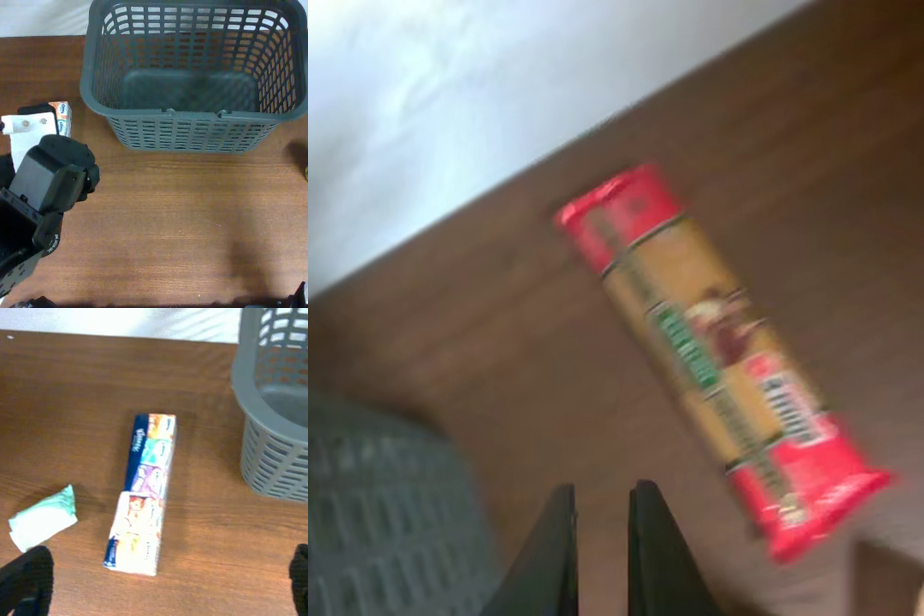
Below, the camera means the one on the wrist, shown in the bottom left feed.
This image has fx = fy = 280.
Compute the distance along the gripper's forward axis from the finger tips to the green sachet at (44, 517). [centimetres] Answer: Approximately 29.1 cm.
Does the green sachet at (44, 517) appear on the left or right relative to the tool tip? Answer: Left.
